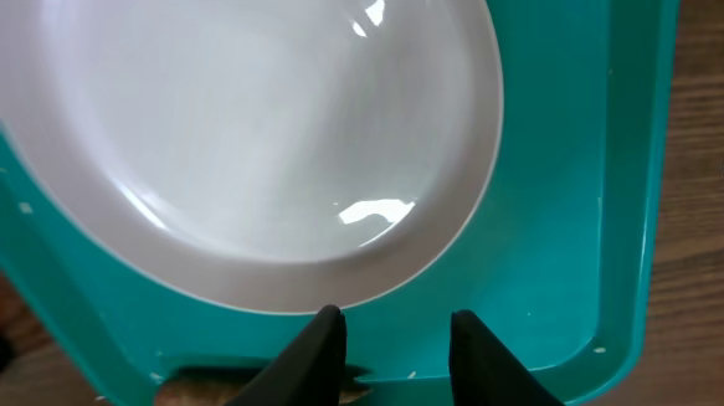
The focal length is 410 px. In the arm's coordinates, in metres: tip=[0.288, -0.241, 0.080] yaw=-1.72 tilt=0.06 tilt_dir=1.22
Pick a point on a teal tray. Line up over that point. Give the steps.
Teal tray: at (544, 265)
Going straight down, the gripper lands at: (408, 176)
Gap right in the picture ≈ 0.066 m
Gap up in the picture ≈ -0.046 m
Picture right, in the arm's axes = (cos(yaw), sin(yaw)) = (cos(-1.72), sin(-1.72)) = (-0.149, -0.989)
Picture up, in the arm's axes = (-sin(yaw), cos(yaw)) = (0.989, -0.149)
Move = gap right × picture right + gap up × picture up = 0.066 × (-0.149, -0.989) + (-0.046) × (0.989, -0.149) = (-0.055, -0.058) m
New position = tip + move = (0.288, -0.241) + (-0.055, -0.058) = (0.233, -0.299) m
Length of the move = √((-0.055)² + (-0.058)²) = 0.080 m
Lined up already (within 0.02 m)? 0.080 ≥ 0.02, so no
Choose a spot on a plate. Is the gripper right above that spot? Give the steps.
Plate: at (252, 101)
Going straight down, the gripper lands at: (408, 176)
Gap right in the picture ≈ -0.061 m
Gap up in the picture ≈ 0.032 m
Picture right, in the arm's axes = (cos(yaw), sin(yaw)) = (cos(-1.72), sin(-1.72)) = (-0.149, -0.989)
Picture up, in the arm's axes = (-sin(yaw), cos(yaw)) = (0.989, -0.149)
Move = gap right × picture right + gap up × picture up = -0.061 × (-0.149, -0.989) + 0.032 × (0.989, -0.149) = (0.041, 0.056) m
New position = tip + move = (0.288, -0.241) + (0.041, 0.056) = (0.329, -0.185) m
Length of the move = √(0.041² + 0.056²) = 0.069 m
Lined up (within 0.02 m)? 0.069 ≥ 0.02, so no
